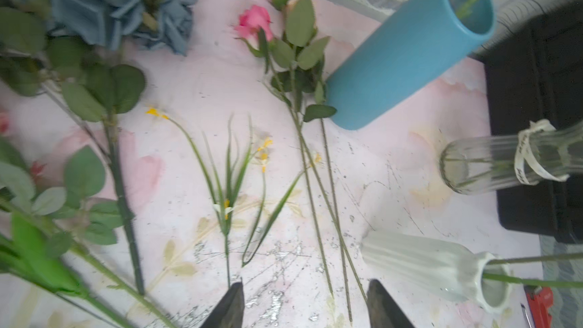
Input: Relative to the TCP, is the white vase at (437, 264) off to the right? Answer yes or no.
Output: yes
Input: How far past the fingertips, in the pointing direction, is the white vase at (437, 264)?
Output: 0.106 m along the approach axis.
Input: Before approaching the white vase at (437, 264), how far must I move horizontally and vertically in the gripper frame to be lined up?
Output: Move the gripper 0.139 m to the right and 0.107 m down.
